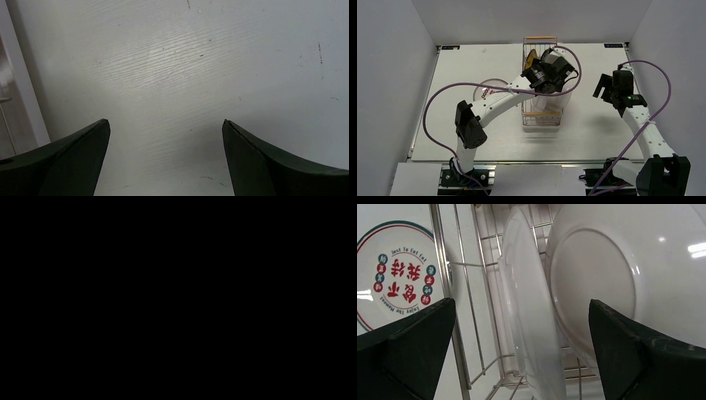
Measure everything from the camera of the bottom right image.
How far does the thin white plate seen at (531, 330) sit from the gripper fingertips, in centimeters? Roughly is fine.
2 centimeters in a straight line.
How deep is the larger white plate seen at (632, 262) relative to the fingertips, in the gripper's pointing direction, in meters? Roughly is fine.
Close to 0.04 meters.
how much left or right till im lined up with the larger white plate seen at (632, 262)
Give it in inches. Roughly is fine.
3 inches to the right.
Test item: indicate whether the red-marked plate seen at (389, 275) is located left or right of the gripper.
For the red-marked plate seen at (389, 275), it's left.
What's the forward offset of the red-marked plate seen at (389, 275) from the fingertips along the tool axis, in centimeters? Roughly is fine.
The red-marked plate seen at (389, 275) is 18 centimeters ahead.
